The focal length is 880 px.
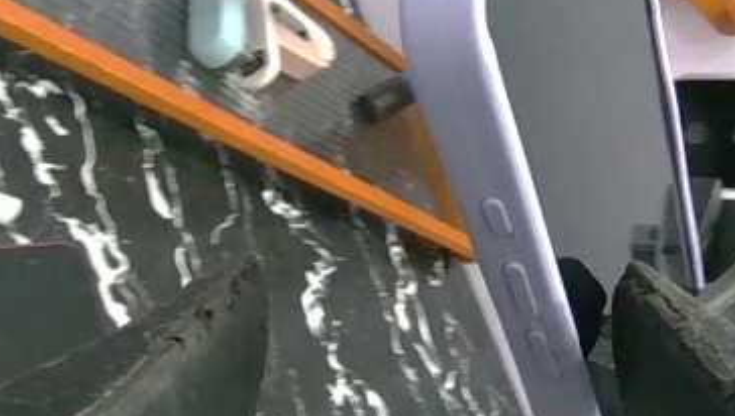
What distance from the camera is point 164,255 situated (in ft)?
1.483

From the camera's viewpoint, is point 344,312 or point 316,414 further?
point 344,312

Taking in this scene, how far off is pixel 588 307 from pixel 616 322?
0.44 inches

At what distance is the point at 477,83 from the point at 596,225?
5.0 centimetres

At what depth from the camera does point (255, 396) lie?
0.139 metres

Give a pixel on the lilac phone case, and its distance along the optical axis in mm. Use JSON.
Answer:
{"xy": [451, 99], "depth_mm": 123}

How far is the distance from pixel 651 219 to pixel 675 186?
0.098 feet

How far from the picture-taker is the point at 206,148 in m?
0.517

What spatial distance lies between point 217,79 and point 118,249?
0.149m

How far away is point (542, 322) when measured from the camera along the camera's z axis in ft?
0.428

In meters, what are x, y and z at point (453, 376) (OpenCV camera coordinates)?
(0.066, 0.125, 0.652)

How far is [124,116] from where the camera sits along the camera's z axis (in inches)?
18.55

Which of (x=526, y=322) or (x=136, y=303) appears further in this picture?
(x=136, y=303)

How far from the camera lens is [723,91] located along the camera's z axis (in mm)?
307

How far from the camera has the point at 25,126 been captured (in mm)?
411

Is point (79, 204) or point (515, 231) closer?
point (515, 231)

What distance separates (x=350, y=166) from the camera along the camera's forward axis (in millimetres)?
634

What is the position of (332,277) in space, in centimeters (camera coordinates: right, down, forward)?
(-2.1, 4.5, 57.2)
